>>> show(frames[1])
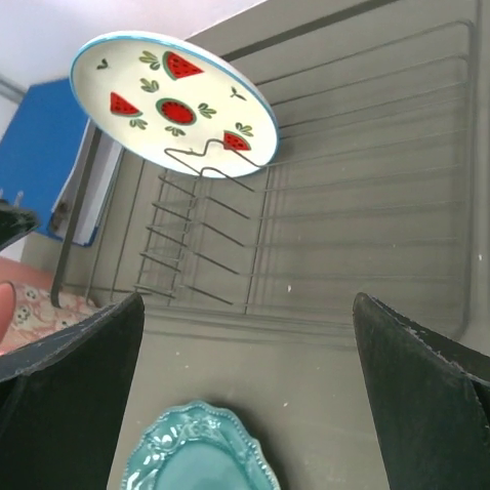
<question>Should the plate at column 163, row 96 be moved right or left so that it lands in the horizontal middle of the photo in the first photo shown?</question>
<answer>right</answer>
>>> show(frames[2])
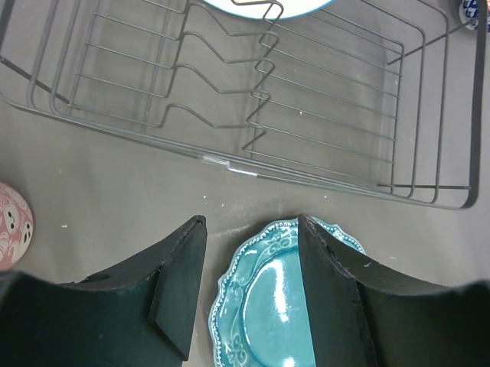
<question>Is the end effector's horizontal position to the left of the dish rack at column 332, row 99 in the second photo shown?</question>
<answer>yes</answer>
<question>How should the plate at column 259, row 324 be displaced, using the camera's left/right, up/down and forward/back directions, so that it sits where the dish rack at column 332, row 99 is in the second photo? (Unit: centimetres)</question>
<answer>right: 9.6 centimetres, up: 25.6 centimetres, forward: 6.8 centimetres</answer>
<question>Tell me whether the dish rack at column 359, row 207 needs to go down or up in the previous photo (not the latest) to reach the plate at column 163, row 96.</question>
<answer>up</answer>
